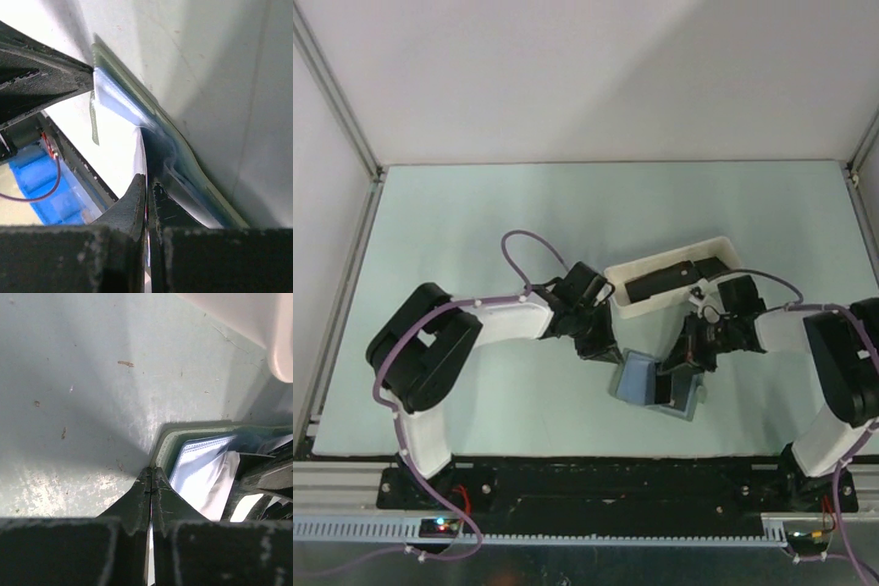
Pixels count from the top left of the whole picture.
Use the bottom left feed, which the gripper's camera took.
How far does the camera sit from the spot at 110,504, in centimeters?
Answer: ~15.0 cm.
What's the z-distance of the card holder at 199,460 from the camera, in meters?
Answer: ~0.167 m.
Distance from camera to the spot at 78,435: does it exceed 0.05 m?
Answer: Yes.
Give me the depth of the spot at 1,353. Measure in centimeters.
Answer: ~7.9 cm.
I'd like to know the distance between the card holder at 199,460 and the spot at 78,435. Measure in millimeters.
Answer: ~84 mm.
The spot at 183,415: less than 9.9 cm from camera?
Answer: No.
